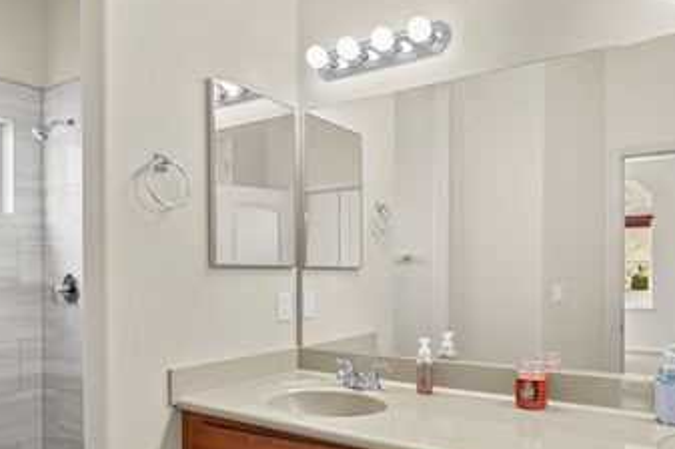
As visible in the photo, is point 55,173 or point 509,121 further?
point 55,173

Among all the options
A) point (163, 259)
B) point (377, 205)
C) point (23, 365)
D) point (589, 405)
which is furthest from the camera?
point (23, 365)

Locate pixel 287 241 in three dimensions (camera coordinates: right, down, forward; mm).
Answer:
(-188, 81, 2289)

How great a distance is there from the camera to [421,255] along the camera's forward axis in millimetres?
2030

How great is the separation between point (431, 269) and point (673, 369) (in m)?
0.89

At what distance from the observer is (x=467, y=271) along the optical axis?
6.23 feet

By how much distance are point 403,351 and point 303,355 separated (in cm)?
45

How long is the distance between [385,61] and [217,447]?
151 cm

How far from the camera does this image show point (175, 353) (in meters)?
1.82

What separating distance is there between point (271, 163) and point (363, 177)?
36cm

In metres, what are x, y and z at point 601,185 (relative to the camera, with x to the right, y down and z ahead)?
(0.83, -0.12, 1.63)

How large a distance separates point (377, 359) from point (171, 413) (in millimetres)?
747

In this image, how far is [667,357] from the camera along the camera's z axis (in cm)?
137

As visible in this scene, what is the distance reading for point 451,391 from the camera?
71.1 inches

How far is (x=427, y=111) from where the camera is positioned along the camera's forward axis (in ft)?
6.73

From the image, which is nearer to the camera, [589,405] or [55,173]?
[589,405]

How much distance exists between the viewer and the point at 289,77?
2.38 m

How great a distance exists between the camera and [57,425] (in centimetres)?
332

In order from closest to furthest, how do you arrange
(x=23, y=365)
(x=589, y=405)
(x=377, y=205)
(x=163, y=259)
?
(x=589, y=405), (x=163, y=259), (x=377, y=205), (x=23, y=365)

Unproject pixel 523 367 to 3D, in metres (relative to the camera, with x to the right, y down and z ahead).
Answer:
(0.58, 0.45, 1.60)

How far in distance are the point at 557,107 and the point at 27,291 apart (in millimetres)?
3078

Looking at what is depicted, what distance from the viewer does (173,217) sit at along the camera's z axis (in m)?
1.87

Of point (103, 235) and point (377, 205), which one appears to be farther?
point (377, 205)
